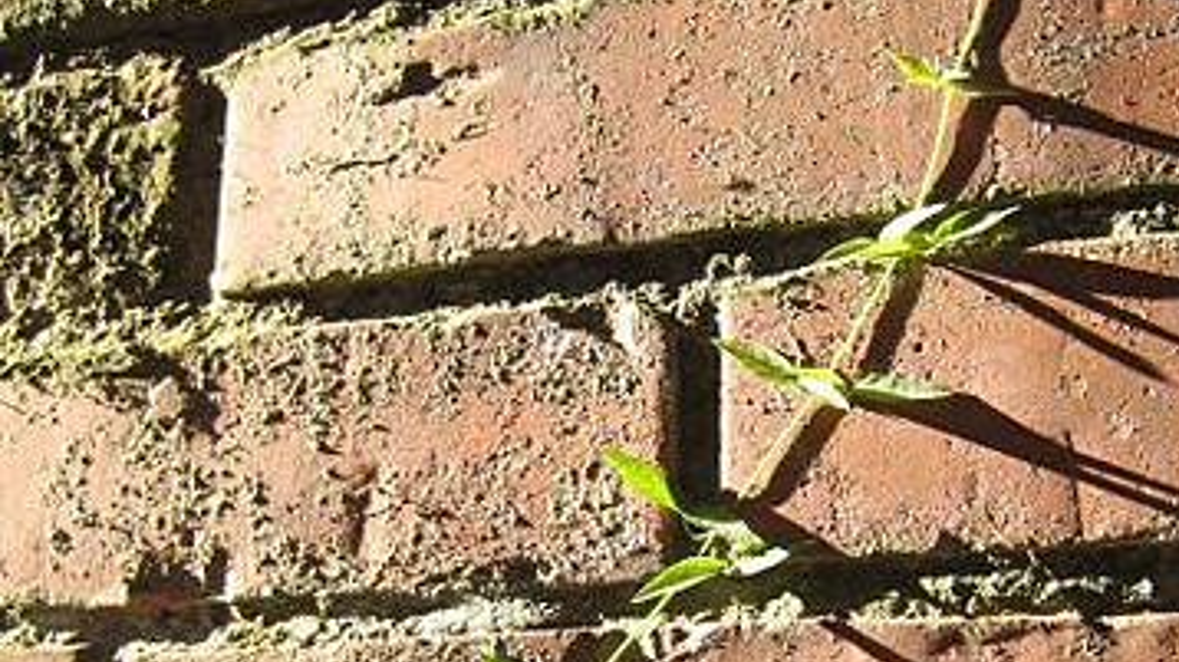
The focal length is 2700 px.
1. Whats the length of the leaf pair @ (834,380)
Approximately 4.5 centimeters
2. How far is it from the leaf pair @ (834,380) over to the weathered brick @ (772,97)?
Approximately 6.1 centimeters
